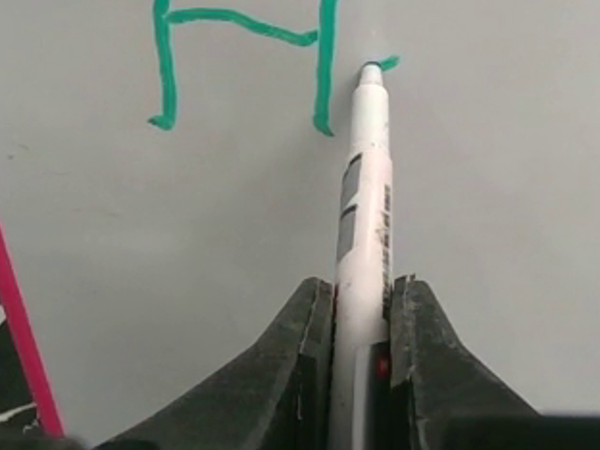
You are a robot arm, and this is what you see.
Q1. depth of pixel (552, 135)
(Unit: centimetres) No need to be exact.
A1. About 20 centimetres

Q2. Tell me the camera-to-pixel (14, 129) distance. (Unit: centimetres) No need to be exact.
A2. About 21 centimetres

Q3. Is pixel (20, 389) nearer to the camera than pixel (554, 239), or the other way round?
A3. Pixel (554, 239)

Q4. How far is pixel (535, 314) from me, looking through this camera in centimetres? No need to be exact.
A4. About 24 centimetres

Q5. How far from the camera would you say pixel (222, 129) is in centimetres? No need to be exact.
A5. About 20 centimetres

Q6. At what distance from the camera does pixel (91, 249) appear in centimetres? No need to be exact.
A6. About 24 centimetres

